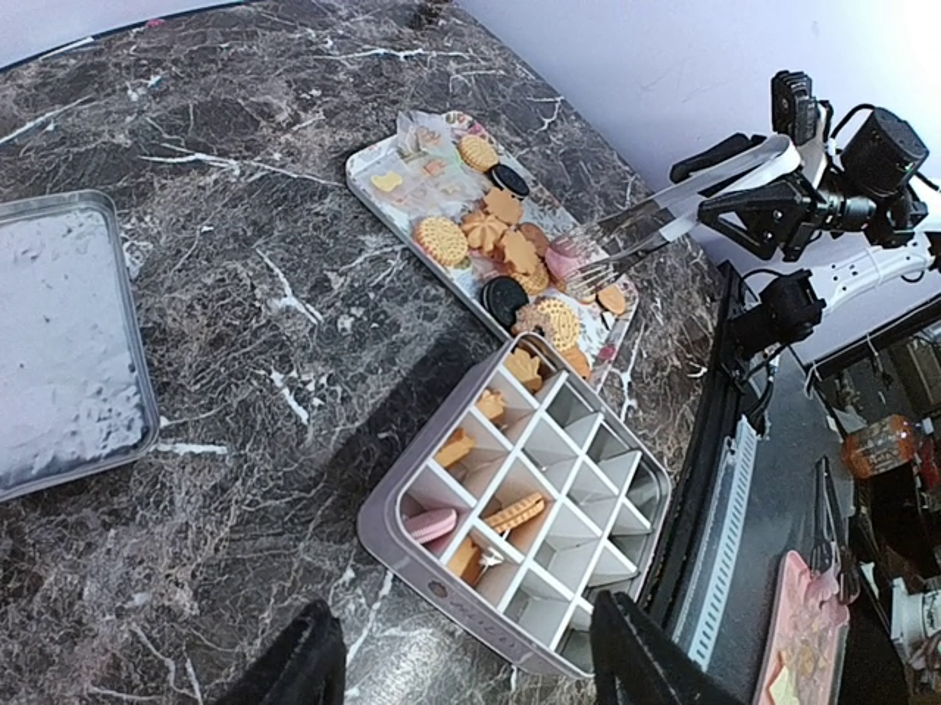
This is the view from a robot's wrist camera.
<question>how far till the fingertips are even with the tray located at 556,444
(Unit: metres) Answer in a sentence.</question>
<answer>The forward offset of the tray located at 556,444 from the gripper's fingertips along the tool axis is 0.225 m.</answer>
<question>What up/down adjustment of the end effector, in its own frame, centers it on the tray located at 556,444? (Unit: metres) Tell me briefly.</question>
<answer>Go 0.109 m down.</answer>
